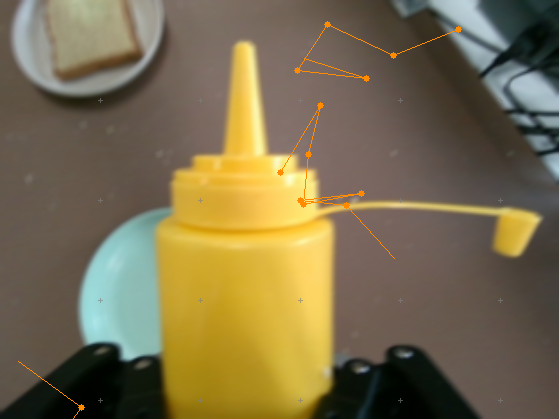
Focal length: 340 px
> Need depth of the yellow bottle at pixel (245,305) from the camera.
Around 79 millimeters.
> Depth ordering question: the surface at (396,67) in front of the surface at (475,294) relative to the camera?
no
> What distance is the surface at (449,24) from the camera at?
444 millimeters from the camera.
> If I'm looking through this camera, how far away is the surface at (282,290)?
That's 81 millimeters.
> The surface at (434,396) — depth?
About 84 millimeters.
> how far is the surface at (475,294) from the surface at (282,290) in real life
approx 373 millimeters
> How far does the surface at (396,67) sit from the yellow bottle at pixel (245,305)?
About 440 millimeters, straight-line.
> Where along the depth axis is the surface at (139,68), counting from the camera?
Estimated at 426 millimeters.
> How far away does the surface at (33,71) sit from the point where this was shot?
Around 430 millimeters.
